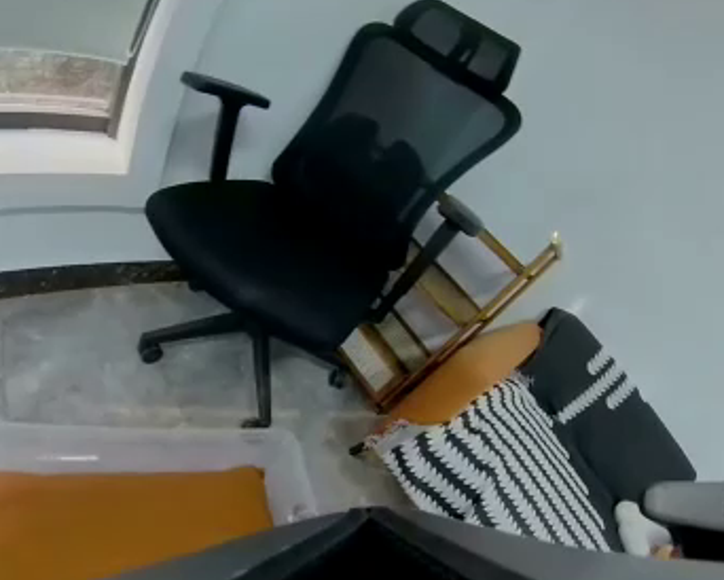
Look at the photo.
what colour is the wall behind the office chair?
it's a pale blue-grey.
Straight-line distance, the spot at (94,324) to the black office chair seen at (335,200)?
about 29.5 in
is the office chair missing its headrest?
no, it does have a headrest at the top of its back.
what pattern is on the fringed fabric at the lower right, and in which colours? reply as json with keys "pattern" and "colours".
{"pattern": "stripes", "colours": ["black", "white"]}
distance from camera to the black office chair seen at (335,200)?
about 34.7 in
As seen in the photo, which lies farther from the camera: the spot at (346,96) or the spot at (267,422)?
the spot at (346,96)
